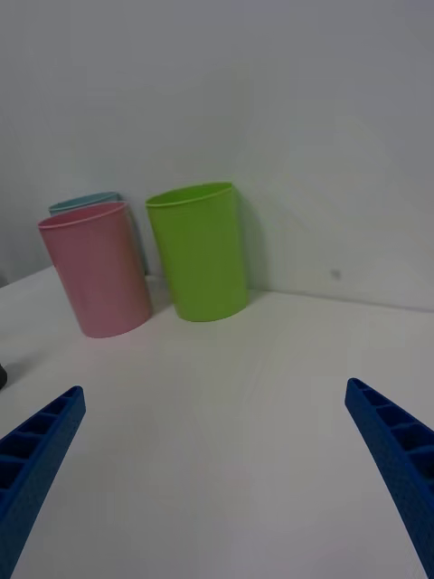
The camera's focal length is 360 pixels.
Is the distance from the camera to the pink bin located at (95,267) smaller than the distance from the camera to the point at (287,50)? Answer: No
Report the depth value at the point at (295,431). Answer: 0.391 m
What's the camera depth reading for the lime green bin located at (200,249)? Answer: 0.571 m
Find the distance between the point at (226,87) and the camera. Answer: 0.539 m
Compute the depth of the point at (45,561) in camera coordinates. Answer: 0.326 m
